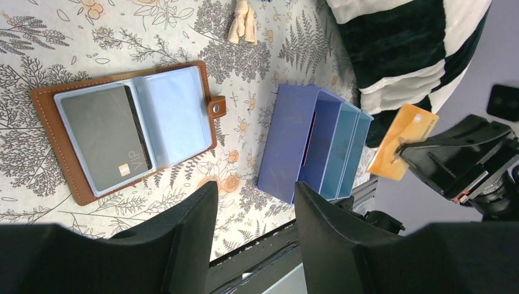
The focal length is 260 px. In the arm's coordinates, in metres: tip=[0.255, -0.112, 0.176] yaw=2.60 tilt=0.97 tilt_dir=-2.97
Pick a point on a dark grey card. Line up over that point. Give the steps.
Dark grey card: at (100, 111)
Where the gripper would land: (136, 135)
Offset right in the image ≈ -0.028 m
Offset up in the image ≈ 0.026 m
Image right, in the arm's axes = (cos(yaw), sin(yaw)) = (cos(2.60), sin(2.60)) = (-0.857, 0.516)
Image up, in the arm's axes = (-sin(yaw), cos(yaw)) = (-0.516, -0.857)
Move = offset right · image right + offset up · image up = -0.028 · (-0.857, 0.516) + 0.026 · (-0.516, -0.857) = (0.011, -0.037) m
Target = tip + move = (0.255, -0.112) + (0.011, -0.037) = (0.266, -0.149) m
Length of the move = √(0.011² + (-0.037)²) = 0.039 m
Lined up before moving (within 0.02 m)? 0.039 ≥ 0.02, so no
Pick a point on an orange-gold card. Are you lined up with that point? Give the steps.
Orange-gold card: at (415, 120)
Where the gripper would land: (136, 135)
Offset right in the image ≈ 0.224 m
Offset up in the image ≈ 0.008 m
Image right, in the arm's axes = (cos(yaw), sin(yaw)) = (cos(2.60), sin(2.60)) = (-0.857, 0.516)
Image up, in the arm's axes = (-sin(yaw), cos(yaw)) = (-0.516, -0.857)
Move = offset right · image right + offset up · image up = 0.224 · (-0.857, 0.516) + 0.008 · (-0.516, -0.857) = (-0.196, 0.109) m
Target = tip + move = (0.255, -0.112) + (-0.196, 0.109) = (0.059, -0.003) m
Length of the move = √((-0.196)² + 0.109²) = 0.224 m
Lined up (within 0.02 m)? 0.224 ≥ 0.02, so no
